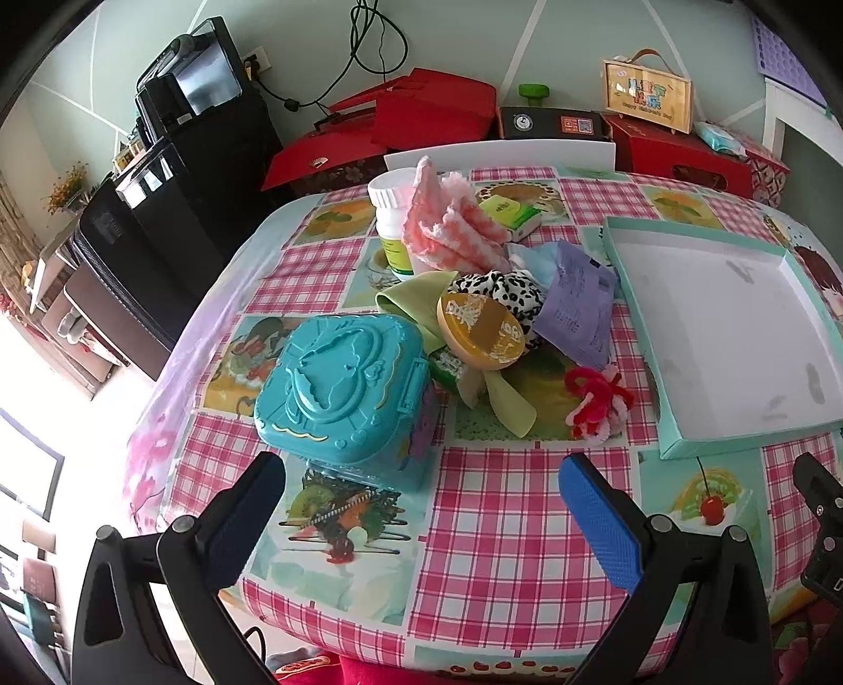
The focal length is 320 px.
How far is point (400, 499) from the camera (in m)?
0.185
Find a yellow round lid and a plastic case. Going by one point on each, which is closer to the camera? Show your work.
Yellow round lid: at (481, 331), depth ≈ 15.8 cm
Plastic case: at (346, 398), depth ≈ 13.1 cm
Compare the depths: 13.1 < 15.8
Closer to the camera: plastic case
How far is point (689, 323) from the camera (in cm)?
19.4
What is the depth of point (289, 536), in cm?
18.0
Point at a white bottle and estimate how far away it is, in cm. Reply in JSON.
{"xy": [390, 191], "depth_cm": 22.0}
